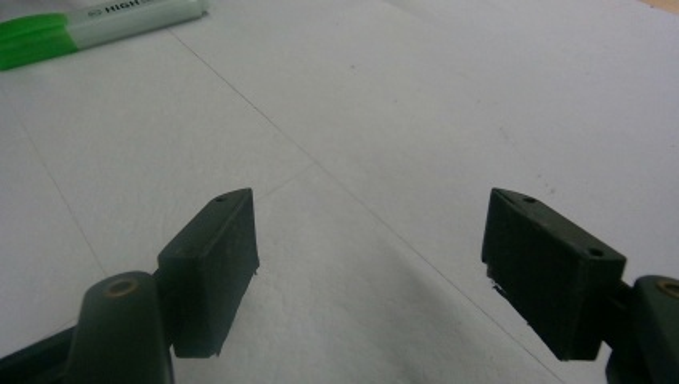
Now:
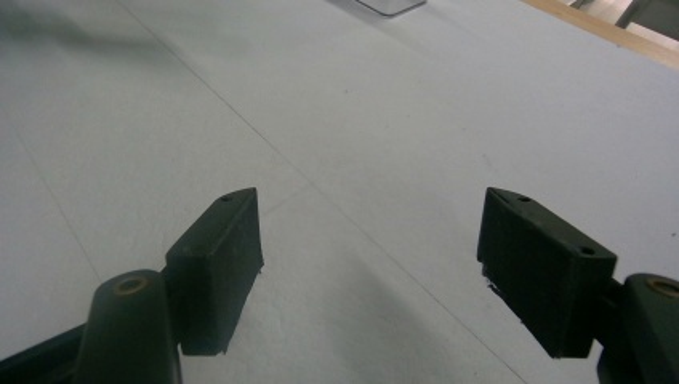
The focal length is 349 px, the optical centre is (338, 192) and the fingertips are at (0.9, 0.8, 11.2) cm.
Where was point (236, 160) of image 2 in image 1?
[237, 141]
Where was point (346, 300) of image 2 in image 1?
[352, 281]
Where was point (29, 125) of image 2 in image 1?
[30, 111]
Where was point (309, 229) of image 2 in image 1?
[313, 209]
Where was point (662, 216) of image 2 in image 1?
out of view
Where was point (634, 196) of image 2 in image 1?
[669, 167]
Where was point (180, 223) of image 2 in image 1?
[180, 205]
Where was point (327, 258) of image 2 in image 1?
[332, 238]
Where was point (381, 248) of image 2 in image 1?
[390, 228]
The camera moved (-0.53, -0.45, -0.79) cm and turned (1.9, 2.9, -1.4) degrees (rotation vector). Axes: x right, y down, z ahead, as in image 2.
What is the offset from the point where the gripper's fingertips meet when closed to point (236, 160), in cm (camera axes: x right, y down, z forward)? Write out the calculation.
Same point in image 1: (237, 141)
Lens distortion: small
With the camera's turn undone = (237, 141) rotated by (-1.9, -2.9, 1.4) degrees = (219, 149)
Parallax in x = 219 - 236 = -17 px
Pixels from centre = 219 - 338 = -119 px
Depth = (focal length · move right - pixels from centre · move ahead) / parallax = (349 · (-0.53) - (-119) · (-0.79)) / (-17) = (-184.97 - 94.01) / (-17) = -278.98 / (-17) = 16.4 cm
Right of the camera = (x - centre x) · depth / focal length = (236 - 338) · 16.4 / 349 = -4.8 cm
Down from the camera = (y - centre y) · depth / focal length = (160 - 192) · 16.4 / 349 = -1.5 cm
Offset = (right, down, depth) - fingertips = (-4.8, -1.5, 16.4) - (0.9, 0.8, 11.2) = (-5.7, -2.3, 5.2) cm
Between the fingers? no
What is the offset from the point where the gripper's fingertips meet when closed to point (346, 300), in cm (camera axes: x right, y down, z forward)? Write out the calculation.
Same point in image 1: (352, 281)
Lens distortion: small
With the camera's turn undone = (352, 281) rotated by (-1.9, -2.9, 1.4) degrees = (332, 293)
Parallax in x = 332 - 346 = -14 px
Pixels from centre = 332 - 338 = -6 px
Depth = (focal length · move right - pixels from centre · move ahead) / parallax = (349 · (-0.53) - (-6) · (-0.79)) / (-14) = (-184.97 - 4.74) / (-14) = -189.71 / (-14) = 13.6 cm
Right of the camera = (x - centre x) · depth / focal length = (346 - 338) · 13.6 / 349 = 0.3 cm
Down from the camera = (y - centre y) · depth / focal length = (300 - 192) · 13.6 / 349 = 4.2 cm
Offset = (right, down, depth) - fingertips = (0.3, 4.2, 13.6) - (0.9, 0.8, 11.2) = (-0.6, 3.4, 2.4) cm
Between the fingers? no
